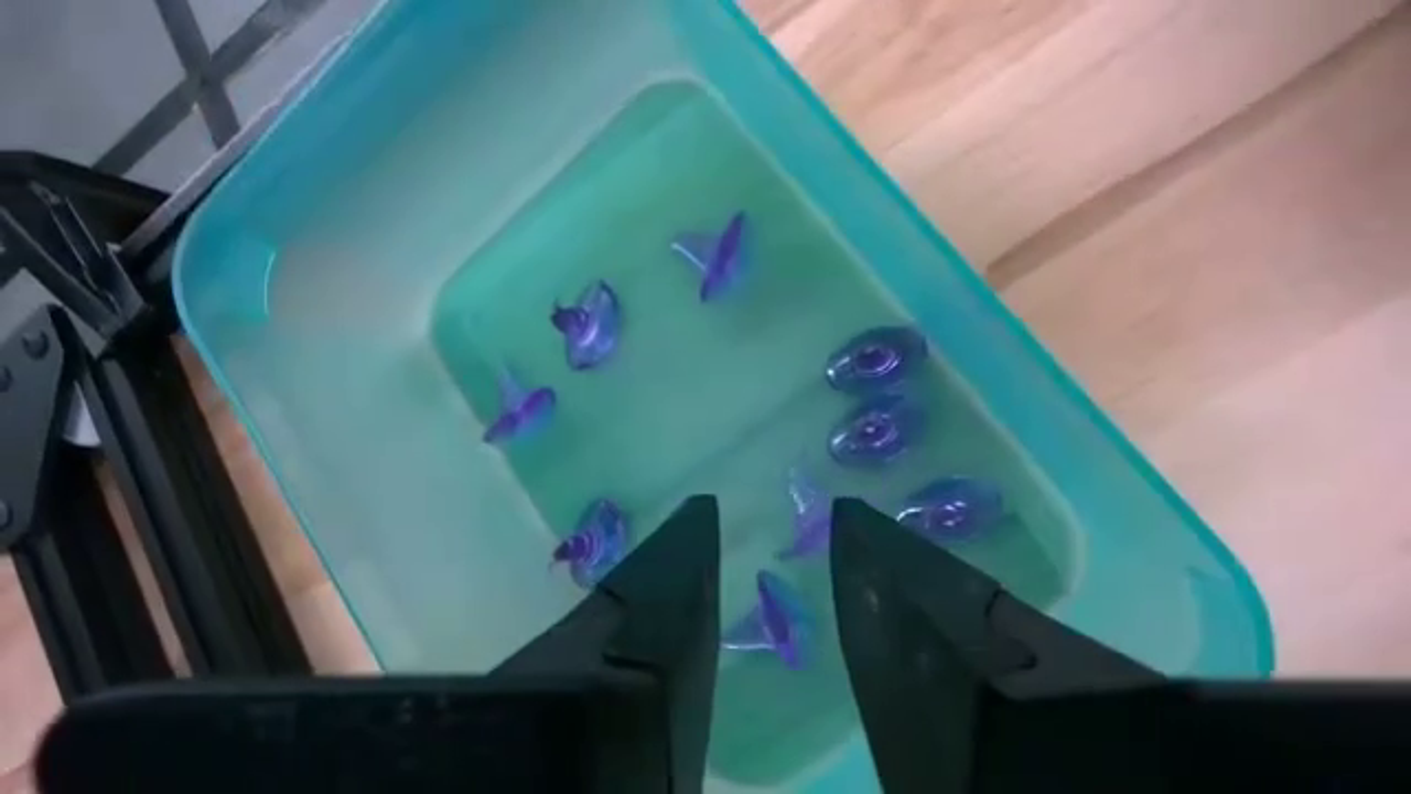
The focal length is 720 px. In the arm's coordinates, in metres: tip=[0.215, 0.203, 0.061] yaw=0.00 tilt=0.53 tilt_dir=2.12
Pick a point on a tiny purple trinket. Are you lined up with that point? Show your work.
Tiny purple trinket: at (585, 320)
Going straight down, the gripper lands at: (836, 507)
Gap right in the image ≈ -0.066 m
Gap up in the image ≈ 0.050 m
Image right, in the arm's axes = (cos(yaw), sin(yaw)) = (cos(0.00), sin(0.00)) = (1.000, 0.000)
Image up, in the arm's axes = (-sin(yaw), cos(yaw)) = (0.000, 1.000)
Move = gap right × image right + gap up × image up = -0.066 × (1.000, 0.000) + 0.050 × (0.000, 1.000) = (-0.066, 0.050) m
New position = tip + move = (0.215, 0.203) + (-0.066, 0.050) = (0.149, 0.253) m
Distance to move = √((-0.066)² + 0.050²) = 0.083 m
Lined up (within 0.02 m)? 0.083 ≥ 0.02, so no
